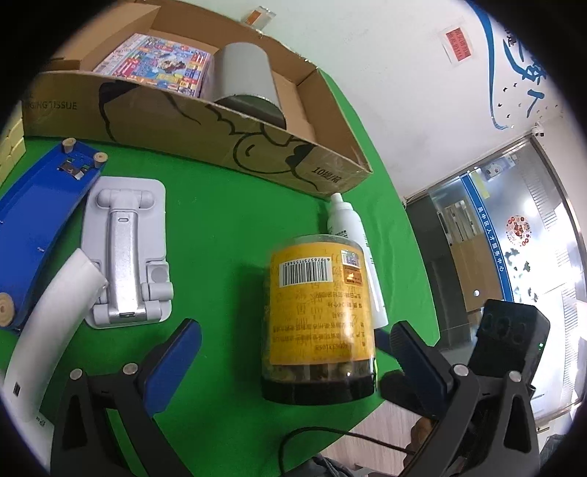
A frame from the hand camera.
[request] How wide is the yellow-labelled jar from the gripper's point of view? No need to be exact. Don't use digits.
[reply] eight centimetres
